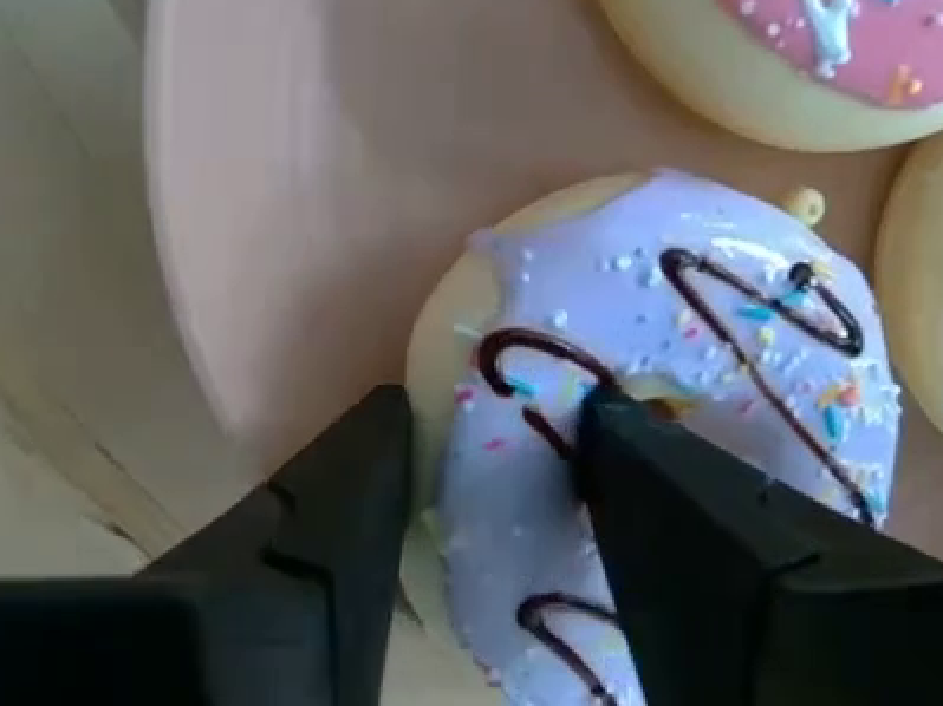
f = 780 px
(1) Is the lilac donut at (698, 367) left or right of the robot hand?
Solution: Right
